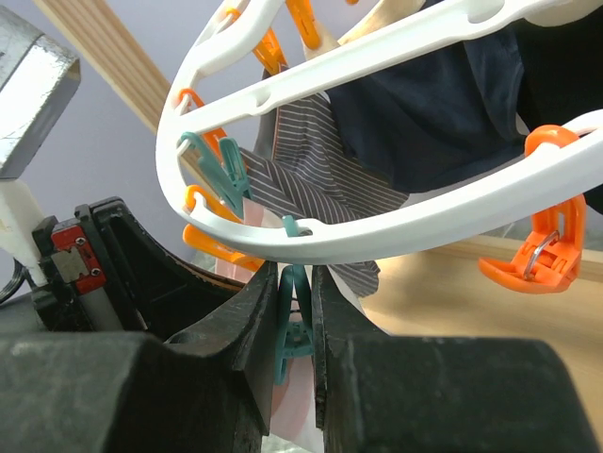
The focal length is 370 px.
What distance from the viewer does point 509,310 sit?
489 millimetres

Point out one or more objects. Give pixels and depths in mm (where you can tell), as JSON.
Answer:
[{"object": "teal clip", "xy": [294, 326], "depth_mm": 138}, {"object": "grey striped cloth", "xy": [310, 159]}, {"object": "ring", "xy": [396, 227]}]

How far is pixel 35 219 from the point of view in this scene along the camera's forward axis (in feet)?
0.349

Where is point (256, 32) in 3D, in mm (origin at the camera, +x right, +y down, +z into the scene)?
(-29, -106, 204)

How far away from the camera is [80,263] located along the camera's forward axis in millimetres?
108

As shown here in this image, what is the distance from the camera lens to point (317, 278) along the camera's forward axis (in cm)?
12.1

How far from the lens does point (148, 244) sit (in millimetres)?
128

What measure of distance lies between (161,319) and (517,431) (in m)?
0.133

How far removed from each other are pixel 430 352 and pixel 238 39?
0.213 meters

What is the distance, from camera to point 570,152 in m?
0.092

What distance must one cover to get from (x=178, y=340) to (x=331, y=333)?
0.103 ft

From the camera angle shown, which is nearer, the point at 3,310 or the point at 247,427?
the point at 247,427

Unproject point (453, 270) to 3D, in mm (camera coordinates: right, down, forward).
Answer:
(218, 69, 555)

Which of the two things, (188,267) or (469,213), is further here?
(188,267)

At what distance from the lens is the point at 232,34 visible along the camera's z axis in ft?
0.681

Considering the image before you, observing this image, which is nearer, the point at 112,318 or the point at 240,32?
the point at 112,318

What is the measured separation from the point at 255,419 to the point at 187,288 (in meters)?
0.071

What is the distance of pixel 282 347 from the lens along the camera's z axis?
129 mm
